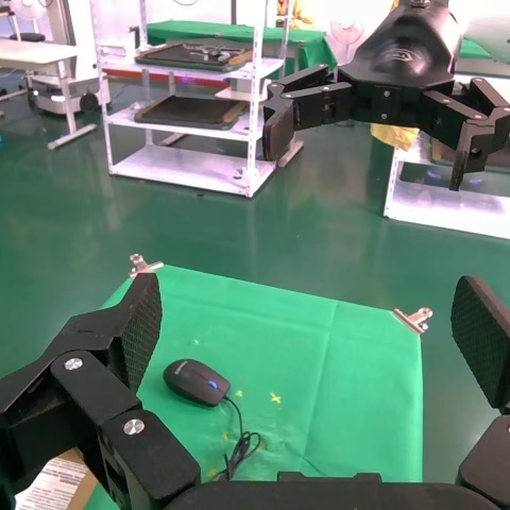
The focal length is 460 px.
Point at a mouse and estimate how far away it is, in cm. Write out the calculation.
Pixel: (194, 381)
Edge pixels: (167, 367), (225, 396)
Span in the image = sqrt((225 - 167)**2 + (396 - 367)**2) = 65 px
Actual span ~ 9.4 cm
Distance from the camera = focal length * actual span / span in the image = 460 * 9.4 / 65 = 66.5 cm
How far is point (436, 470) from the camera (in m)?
1.289
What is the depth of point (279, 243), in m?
2.155
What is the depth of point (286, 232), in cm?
224.1
